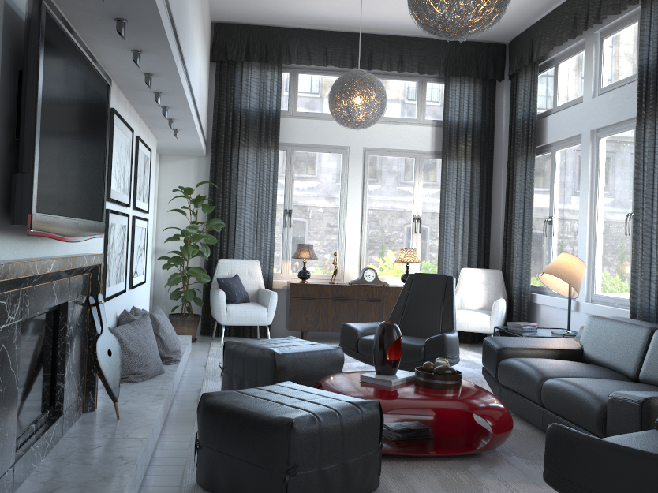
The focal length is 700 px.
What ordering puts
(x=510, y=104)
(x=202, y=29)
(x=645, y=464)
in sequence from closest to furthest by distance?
(x=645, y=464)
(x=202, y=29)
(x=510, y=104)

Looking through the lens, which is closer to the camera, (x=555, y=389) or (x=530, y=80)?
(x=555, y=389)

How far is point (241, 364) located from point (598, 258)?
10.9 feet

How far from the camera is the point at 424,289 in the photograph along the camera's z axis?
5437 mm

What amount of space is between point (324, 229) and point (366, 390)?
13.8 feet

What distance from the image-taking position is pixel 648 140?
506cm

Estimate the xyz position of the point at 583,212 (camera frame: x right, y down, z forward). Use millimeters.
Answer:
(2206, -296, 6128)

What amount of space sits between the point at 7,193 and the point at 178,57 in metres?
1.69

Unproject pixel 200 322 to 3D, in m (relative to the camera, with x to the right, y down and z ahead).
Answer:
(-1.37, 0.80, 7.38)

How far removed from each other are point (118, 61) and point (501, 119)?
17.4ft

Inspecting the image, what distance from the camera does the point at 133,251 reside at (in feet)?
16.0

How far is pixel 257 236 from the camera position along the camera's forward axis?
728 cm

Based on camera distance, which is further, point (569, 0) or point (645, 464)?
point (569, 0)

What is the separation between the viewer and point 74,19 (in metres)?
2.82

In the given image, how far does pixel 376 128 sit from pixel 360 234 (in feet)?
3.83

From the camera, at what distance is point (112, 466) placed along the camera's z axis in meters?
2.59

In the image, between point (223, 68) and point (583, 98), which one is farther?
point (223, 68)

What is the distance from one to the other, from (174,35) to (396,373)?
6.78 ft

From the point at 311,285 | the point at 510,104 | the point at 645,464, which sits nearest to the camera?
the point at 645,464

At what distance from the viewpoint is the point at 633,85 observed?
5.42m

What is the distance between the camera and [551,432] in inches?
92.1

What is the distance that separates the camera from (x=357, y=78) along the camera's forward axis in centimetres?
586

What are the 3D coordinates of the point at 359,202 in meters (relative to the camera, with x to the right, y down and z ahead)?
(0.33, -0.48, 7.61)
